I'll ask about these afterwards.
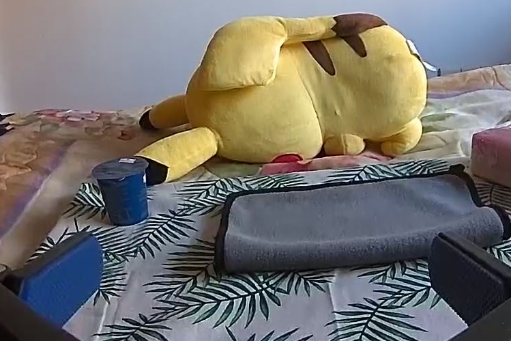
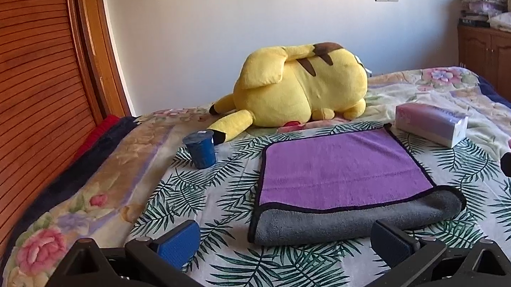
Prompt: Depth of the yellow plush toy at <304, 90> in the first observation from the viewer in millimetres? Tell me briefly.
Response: It's roughly 775 mm from the lens.

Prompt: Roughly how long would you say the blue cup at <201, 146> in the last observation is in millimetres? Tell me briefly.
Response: close to 81 mm

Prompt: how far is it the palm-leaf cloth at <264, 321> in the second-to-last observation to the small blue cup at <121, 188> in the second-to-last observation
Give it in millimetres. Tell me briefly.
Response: About 250 mm.

